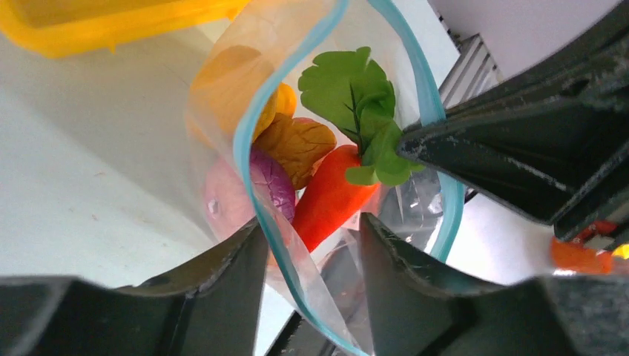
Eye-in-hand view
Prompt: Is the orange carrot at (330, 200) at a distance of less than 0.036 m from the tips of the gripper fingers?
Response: No.

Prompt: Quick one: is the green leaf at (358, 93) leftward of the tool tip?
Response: No.

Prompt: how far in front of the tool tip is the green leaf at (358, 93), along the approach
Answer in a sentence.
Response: Moving straight along its axis, the tool tip reaches the level of the green leaf at (358, 93) after 6.8 cm.

